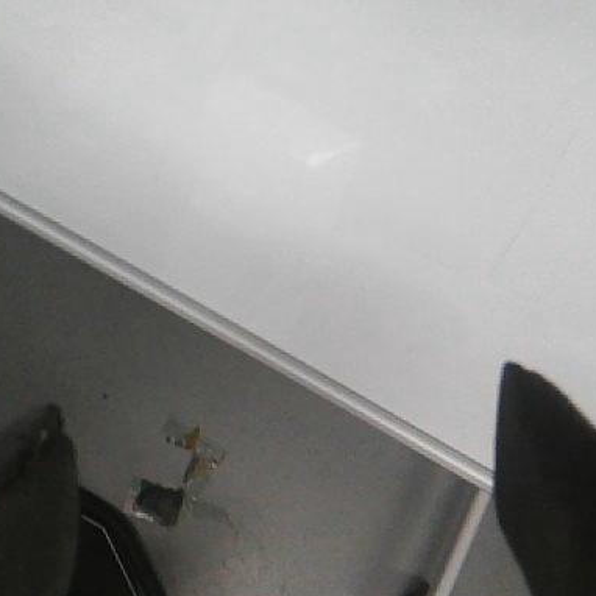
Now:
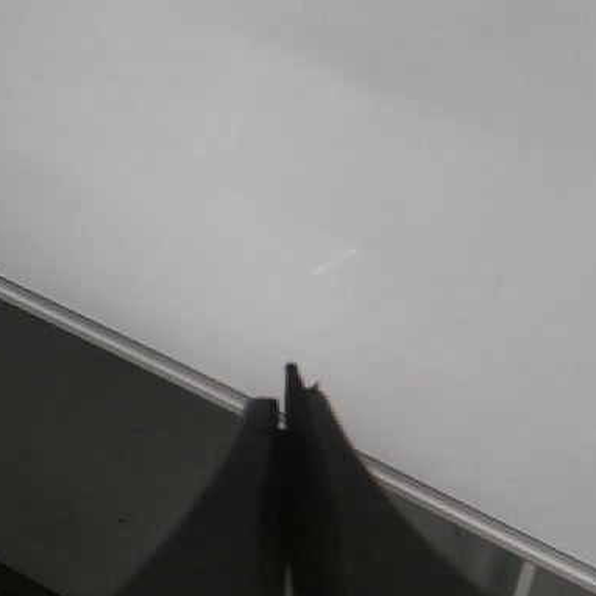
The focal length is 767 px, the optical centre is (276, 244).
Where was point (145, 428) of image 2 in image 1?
[132, 308]
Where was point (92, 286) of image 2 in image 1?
[75, 196]
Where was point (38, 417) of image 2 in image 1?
[24, 290]
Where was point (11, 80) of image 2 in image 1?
out of view
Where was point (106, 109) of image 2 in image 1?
[93, 9]
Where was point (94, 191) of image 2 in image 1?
[78, 97]
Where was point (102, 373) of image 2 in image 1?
hidden
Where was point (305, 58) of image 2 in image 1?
out of view
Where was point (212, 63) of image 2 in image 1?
out of view
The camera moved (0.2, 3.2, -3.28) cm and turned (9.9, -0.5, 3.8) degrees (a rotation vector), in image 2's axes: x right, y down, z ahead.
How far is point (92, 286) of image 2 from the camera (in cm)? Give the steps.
Same point in image 1: (75, 196)
Lens distortion: small
With the camera's turn undone = (75, 196) rotated by (-9.9, 0.5, -3.8) degrees = (83, 342)
Shift in y = 342 − 286 = 56 px
Pixels from centre = 342 − 244 = 98 px
Depth = (focal length × move down − pixels from centre × move ahead) ÷ shift = (767 × 3.2 − 98 × (-3.28)) ÷ 56 = (2454.4 − (-321.44)) ÷ 56 = 2775.84 ÷ 56 = 49.6 cm
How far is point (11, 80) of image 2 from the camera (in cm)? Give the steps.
Same point in image 1: out of view, so can't triangulate
Depth by eye ≈ 43.7 cm
